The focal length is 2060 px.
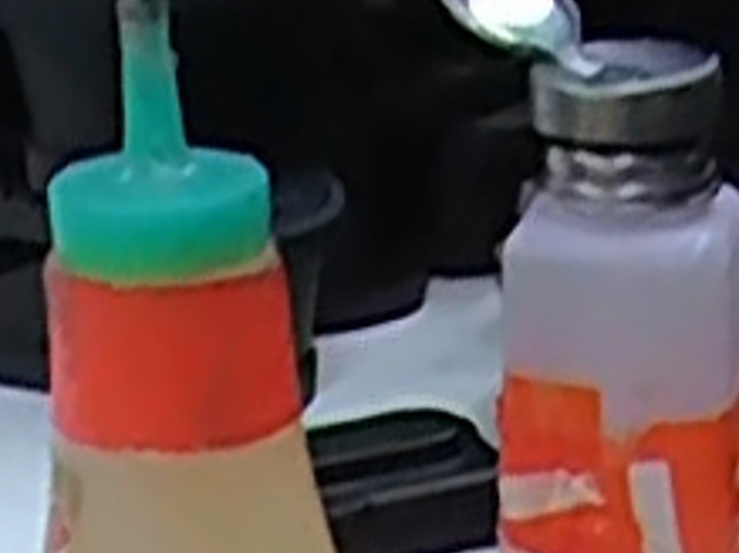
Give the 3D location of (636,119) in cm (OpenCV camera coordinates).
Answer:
(5.5, -3.3, 42.6)

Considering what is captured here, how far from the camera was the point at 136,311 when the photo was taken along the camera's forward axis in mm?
403

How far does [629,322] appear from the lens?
43.0 cm

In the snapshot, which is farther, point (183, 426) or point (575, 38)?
point (575, 38)

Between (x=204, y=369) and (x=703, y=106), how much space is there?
11.9cm

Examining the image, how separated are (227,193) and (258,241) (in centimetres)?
1.1

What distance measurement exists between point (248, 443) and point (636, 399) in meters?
0.084

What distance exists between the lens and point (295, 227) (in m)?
0.589

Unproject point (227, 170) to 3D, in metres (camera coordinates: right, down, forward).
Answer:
(-0.029, -0.022, 0.418)

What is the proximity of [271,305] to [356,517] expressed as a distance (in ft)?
0.369

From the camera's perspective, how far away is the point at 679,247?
0.428 m

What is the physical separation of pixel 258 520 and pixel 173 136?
3.20 inches

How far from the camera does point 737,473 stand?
1.496 feet

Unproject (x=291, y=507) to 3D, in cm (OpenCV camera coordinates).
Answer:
(-1.6, 4.9, 43.3)

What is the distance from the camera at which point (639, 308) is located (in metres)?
0.428

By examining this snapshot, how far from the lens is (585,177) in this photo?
0.435m

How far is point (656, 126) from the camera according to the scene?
0.429 metres

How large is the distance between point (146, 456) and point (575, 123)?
0.370 feet

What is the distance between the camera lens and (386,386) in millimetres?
643
